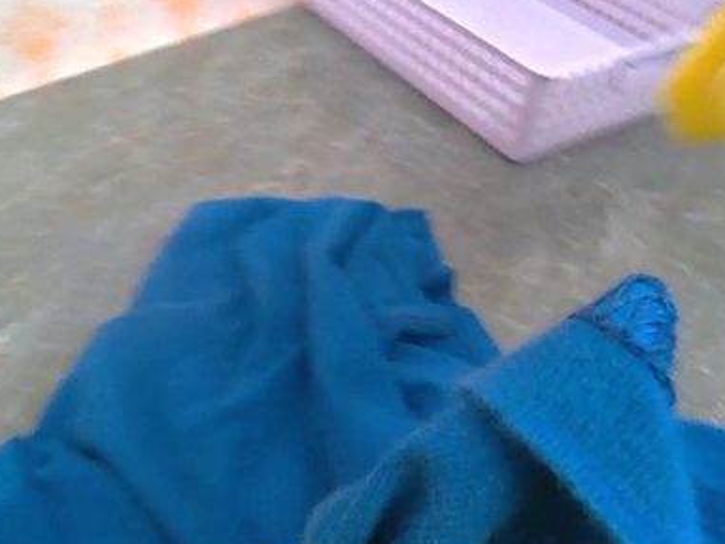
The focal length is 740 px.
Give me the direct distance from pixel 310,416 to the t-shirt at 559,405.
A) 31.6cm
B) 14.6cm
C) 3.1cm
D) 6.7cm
A
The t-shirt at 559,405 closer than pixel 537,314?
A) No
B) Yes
B
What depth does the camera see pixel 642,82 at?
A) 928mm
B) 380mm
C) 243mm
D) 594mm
D
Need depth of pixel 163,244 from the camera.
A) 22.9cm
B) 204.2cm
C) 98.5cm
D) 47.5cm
D
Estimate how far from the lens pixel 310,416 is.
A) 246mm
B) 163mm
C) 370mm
C
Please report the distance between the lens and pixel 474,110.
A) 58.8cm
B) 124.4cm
A
